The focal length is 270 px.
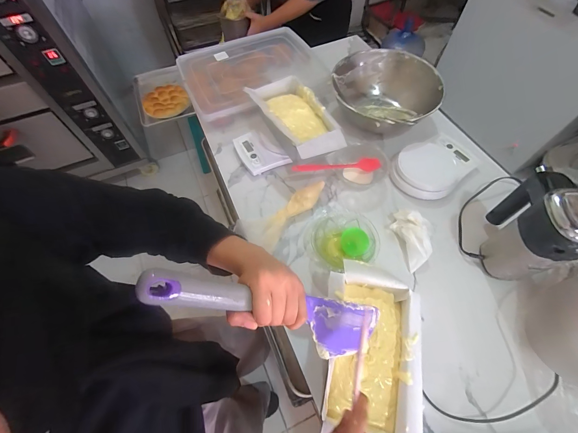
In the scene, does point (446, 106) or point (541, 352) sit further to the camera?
point (446, 106)

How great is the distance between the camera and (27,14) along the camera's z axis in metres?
0.876

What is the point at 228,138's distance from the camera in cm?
70.3

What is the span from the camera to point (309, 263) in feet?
1.767

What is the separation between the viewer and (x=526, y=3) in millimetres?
1257

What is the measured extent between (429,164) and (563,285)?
12.20 inches

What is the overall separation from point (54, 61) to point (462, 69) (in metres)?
2.015

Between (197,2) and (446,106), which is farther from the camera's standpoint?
(446,106)

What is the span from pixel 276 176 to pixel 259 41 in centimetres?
44.0

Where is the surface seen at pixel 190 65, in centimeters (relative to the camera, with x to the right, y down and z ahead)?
(-27.3, -41.8, 75.3)

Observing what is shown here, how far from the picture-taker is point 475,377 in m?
0.433

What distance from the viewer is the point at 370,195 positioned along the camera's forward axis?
0.599m

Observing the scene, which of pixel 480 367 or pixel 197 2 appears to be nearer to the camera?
pixel 480 367

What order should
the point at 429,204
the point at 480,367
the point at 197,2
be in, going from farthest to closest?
1. the point at 197,2
2. the point at 429,204
3. the point at 480,367

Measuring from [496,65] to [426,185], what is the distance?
57.62 inches

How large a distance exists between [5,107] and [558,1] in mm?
2283

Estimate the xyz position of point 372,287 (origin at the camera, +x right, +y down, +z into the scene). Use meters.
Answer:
(0.145, 0.123, 0.471)

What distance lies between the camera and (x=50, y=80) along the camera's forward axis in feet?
3.455

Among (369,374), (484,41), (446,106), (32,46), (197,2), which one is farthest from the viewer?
(446,106)

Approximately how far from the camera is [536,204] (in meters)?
0.406

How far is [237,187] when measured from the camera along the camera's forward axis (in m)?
0.627

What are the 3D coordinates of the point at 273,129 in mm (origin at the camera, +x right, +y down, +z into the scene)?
(-42, -231, 724)

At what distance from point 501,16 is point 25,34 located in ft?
6.662
